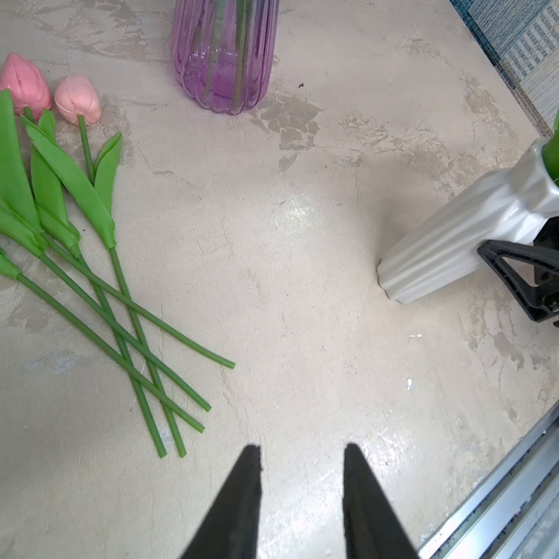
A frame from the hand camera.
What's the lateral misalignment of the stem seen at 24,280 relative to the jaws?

Left by 209 mm

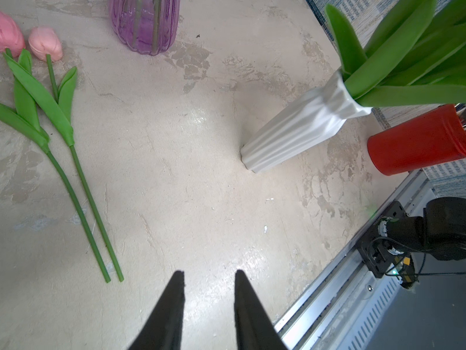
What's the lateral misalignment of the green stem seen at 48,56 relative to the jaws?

Left by 215 mm

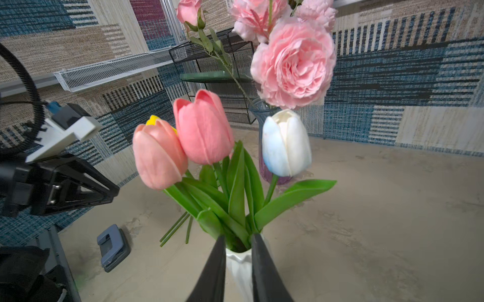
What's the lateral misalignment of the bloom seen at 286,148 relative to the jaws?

Right by 29 mm

